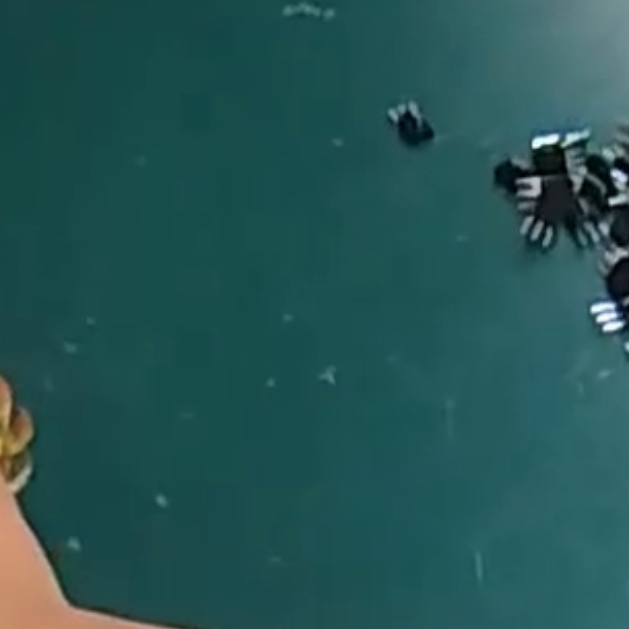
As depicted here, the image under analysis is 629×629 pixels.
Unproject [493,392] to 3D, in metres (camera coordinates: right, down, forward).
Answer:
(0.033, 0.014, 0.263)

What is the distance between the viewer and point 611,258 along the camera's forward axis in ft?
0.902

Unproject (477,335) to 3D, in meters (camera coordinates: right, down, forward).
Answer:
(0.031, 0.004, 0.273)

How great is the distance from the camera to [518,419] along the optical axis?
0.843 ft

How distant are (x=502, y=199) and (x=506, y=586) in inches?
3.61

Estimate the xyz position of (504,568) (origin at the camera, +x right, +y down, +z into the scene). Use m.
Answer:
(0.031, 0.042, 0.236)

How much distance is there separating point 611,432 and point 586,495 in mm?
15

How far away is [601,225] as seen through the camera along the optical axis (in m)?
0.281

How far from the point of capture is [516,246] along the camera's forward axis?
0.936 ft

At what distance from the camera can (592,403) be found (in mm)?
257

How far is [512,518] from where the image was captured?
0.797ft

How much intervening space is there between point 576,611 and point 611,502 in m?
0.022

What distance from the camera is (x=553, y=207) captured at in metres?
0.291

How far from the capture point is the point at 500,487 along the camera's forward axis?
0.248 m

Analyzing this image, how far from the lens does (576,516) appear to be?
240mm
